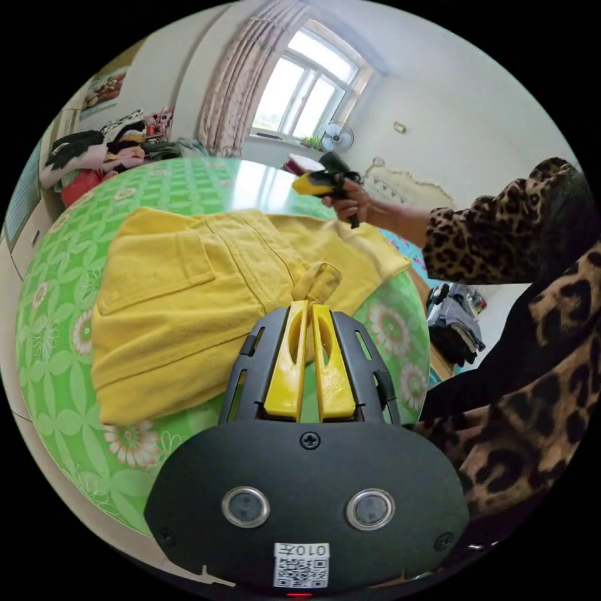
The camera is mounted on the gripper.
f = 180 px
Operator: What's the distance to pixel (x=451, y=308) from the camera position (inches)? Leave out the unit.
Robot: 32.2
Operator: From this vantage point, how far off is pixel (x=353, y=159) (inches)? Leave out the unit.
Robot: 89.6
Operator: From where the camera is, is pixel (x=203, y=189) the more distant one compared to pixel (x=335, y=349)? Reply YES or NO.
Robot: YES
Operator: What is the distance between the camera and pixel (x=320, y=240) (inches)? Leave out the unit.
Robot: 14.2
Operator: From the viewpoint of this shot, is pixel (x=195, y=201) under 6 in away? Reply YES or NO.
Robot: NO
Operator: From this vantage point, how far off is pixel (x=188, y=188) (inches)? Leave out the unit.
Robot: 14.0
